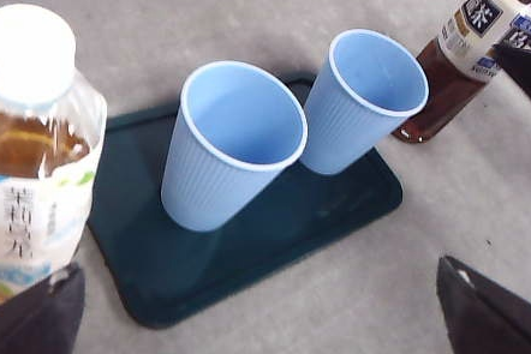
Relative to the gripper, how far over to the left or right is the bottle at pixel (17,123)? 89 millimetres to the left
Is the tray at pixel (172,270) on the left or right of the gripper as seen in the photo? Left
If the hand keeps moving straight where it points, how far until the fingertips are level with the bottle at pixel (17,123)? Approximately 81 millimetres
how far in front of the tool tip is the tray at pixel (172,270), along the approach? Approximately 218 millimetres
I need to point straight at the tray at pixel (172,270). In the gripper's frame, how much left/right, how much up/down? 63 millimetres to the left / 143 millimetres down
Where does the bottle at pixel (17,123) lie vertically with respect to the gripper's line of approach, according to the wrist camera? 10 millimetres up
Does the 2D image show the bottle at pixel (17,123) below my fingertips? No
